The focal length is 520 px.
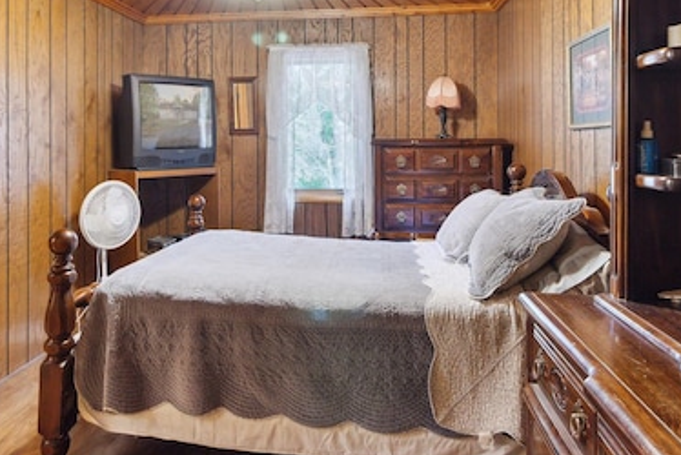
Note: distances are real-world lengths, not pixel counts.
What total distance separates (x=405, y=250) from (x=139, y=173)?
6.83 feet

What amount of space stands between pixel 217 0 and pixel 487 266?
3060 mm

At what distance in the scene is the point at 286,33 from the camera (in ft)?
14.1

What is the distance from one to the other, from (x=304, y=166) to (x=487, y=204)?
2.23 m

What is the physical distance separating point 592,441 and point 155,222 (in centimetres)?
393

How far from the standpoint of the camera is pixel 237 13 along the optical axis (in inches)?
165

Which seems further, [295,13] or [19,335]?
[295,13]

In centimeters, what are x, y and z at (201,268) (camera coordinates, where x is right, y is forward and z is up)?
(-61, 223, -17)

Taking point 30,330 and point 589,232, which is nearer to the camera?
point 589,232

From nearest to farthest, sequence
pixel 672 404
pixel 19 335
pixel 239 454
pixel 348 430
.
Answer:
pixel 672 404 < pixel 348 430 < pixel 239 454 < pixel 19 335

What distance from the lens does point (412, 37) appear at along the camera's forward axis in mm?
4221

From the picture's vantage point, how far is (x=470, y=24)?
13.7 ft

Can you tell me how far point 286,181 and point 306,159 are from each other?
0.87 feet

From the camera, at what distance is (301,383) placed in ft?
6.46

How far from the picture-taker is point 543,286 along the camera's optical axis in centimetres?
192

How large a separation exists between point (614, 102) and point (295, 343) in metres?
1.29

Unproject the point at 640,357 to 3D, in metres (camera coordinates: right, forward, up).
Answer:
(0.60, 1.15, -0.26)

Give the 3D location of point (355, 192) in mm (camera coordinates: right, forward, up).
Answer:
(113, 4368, 315)

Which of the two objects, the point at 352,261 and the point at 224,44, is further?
the point at 224,44

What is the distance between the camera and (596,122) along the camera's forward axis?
7.52 feet

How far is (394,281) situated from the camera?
2.17m

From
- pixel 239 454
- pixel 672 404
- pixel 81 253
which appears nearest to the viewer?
pixel 672 404

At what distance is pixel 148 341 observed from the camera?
201 cm
